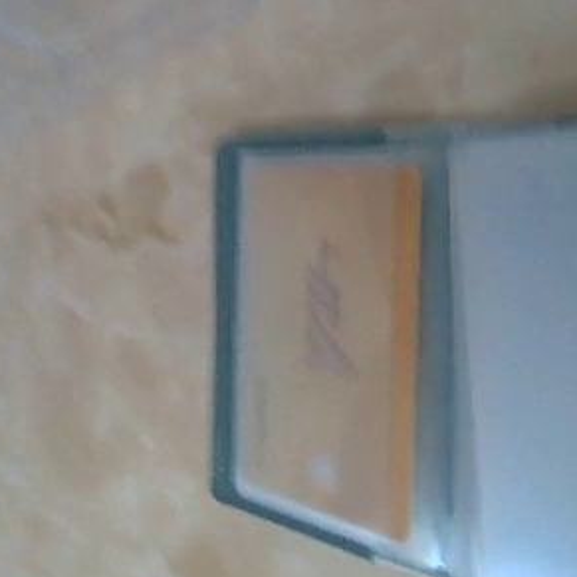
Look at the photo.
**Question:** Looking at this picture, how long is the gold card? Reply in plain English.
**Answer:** The length of the gold card is about 8.6 centimetres.

